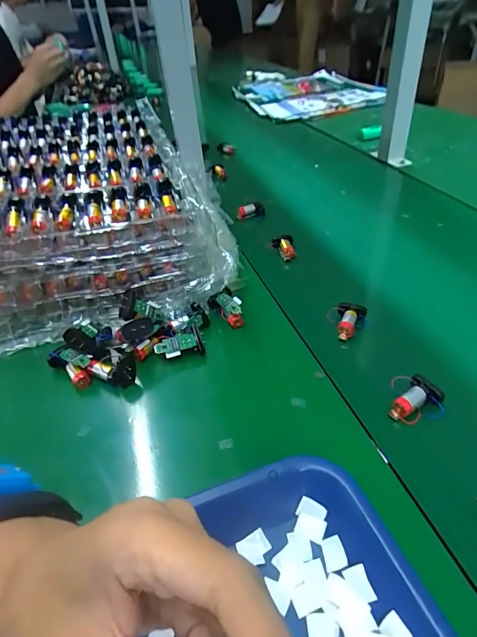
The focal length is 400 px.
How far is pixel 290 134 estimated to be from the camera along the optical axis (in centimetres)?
114.9

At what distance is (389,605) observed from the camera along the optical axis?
236mm

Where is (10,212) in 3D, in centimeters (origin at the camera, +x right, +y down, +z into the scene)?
(-24.6, -11.5, 42.7)

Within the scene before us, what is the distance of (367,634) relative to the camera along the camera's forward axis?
23.2cm

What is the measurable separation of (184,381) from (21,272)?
299 millimetres

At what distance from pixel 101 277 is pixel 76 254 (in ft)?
0.230

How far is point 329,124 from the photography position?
124.3cm

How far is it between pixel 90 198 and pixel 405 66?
662mm

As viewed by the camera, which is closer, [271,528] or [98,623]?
[98,623]

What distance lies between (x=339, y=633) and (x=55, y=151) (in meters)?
0.665

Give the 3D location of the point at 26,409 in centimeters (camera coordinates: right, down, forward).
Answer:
(-22.6, 9.7, 42.2)

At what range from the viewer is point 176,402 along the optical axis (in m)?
0.650

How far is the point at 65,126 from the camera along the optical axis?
72.1 centimetres

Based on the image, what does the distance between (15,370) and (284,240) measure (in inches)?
15.41

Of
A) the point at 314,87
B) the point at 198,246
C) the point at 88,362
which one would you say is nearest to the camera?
the point at 88,362

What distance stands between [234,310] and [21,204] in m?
0.266

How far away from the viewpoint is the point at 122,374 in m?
0.397

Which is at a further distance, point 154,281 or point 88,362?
point 154,281

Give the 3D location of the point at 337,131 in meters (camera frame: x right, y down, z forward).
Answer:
(0.314, -0.589, 1.249)

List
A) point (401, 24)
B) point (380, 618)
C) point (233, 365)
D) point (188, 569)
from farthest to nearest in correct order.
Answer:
point (401, 24)
point (233, 365)
point (380, 618)
point (188, 569)

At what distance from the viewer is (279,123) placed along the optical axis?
1145 millimetres

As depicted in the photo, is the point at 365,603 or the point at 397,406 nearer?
the point at 365,603

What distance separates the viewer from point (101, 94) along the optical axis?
159.2 cm
